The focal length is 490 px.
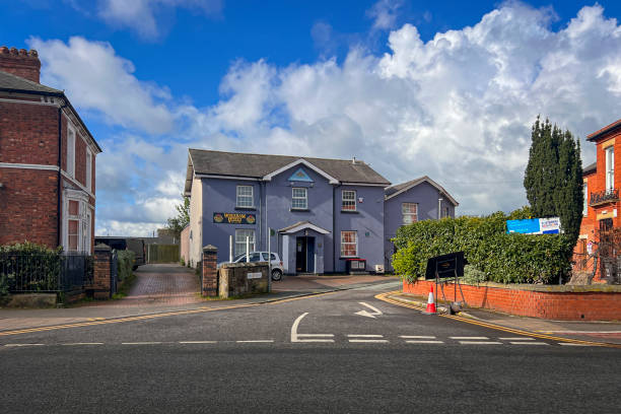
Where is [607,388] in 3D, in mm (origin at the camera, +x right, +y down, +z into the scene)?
(3719, 2269, 6172)

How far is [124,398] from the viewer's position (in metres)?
5.59

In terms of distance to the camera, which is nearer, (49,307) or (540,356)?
(540,356)

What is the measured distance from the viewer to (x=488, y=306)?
1442 centimetres

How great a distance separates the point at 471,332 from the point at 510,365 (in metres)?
3.26

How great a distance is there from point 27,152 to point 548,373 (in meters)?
19.0

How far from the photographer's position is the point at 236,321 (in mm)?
12039

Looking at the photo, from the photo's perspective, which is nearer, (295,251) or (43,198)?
(43,198)

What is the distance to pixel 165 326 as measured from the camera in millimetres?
11297

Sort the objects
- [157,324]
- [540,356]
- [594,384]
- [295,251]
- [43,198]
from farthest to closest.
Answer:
[295,251], [43,198], [157,324], [540,356], [594,384]

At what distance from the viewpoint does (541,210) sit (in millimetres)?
26719

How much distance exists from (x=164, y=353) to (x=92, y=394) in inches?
93.2

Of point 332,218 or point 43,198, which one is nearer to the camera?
point 43,198

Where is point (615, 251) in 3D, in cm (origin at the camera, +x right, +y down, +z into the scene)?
(853, 123, 1378)

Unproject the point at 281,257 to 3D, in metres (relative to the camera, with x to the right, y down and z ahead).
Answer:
(-1.83, 3.17, 31.09)

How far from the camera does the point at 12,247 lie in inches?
597

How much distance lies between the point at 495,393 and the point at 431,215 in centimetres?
3222

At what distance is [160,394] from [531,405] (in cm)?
419

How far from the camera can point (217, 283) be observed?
18.3 meters

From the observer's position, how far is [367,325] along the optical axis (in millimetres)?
11398

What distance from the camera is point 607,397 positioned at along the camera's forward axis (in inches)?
227

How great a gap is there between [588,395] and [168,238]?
74.6 meters

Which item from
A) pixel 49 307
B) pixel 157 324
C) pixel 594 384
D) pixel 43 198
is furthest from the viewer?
pixel 43 198
